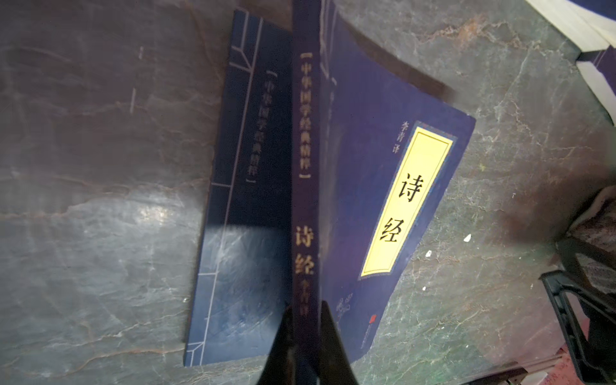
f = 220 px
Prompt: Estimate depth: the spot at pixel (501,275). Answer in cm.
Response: 26.8 centimeters

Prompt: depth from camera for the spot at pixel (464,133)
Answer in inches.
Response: 5.8 inches

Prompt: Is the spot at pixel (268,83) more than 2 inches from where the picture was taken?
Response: yes

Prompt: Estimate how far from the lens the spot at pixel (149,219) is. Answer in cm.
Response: 11.0 centimeters

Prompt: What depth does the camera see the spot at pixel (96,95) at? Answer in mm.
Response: 86 millimeters

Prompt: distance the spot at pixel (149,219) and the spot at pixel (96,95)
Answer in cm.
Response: 5.5 centimeters

